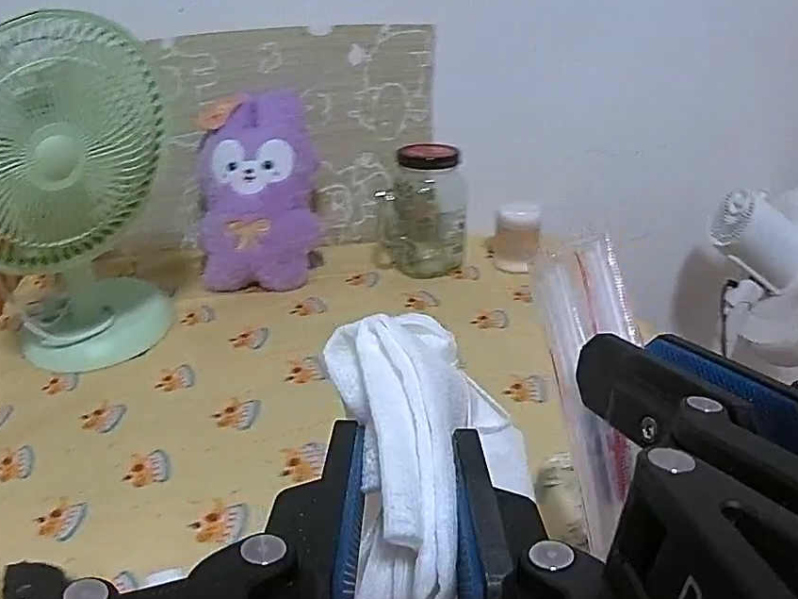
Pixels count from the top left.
Under the rule 'ignore the purple plush rabbit unless it is the nearer of it and the green desk fan to the lens', is the purple plush rabbit ignored?
A) yes B) no
A
Would the purple plush rabbit need a longer hook than the green desk fan to pull it in to the camera?
A) no B) yes
B
Measuring each object's horizontal distance from the right edge of the image, which is closer, the green desk fan or the purple plush rabbit?
A) the green desk fan B) the purple plush rabbit
B
If I tell a helper to swap the purple plush rabbit with the green desk fan, in which direction would they carry the green desk fan across the image, right or left?
A) left B) right
B
